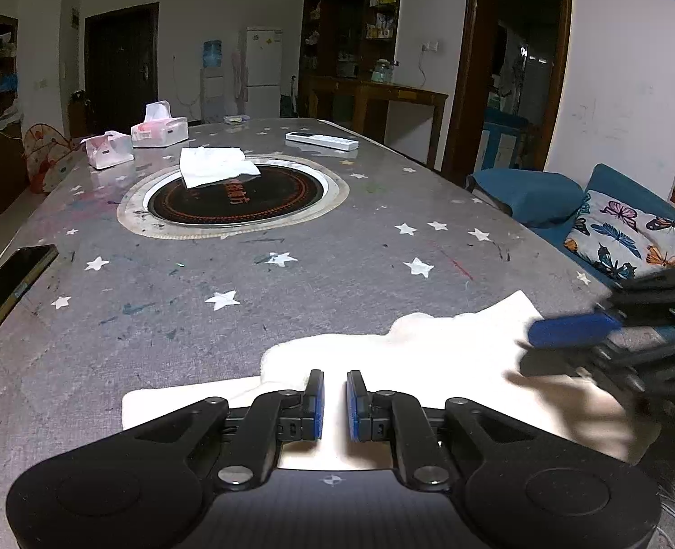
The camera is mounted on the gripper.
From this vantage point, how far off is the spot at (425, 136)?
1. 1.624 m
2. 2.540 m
2
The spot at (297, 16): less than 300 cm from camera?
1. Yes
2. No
2
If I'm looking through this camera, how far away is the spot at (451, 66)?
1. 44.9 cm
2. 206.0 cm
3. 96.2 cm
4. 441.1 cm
2
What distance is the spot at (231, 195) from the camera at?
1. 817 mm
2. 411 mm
2
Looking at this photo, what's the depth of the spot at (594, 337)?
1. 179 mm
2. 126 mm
2
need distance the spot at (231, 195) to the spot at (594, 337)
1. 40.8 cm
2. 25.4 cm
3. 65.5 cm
1
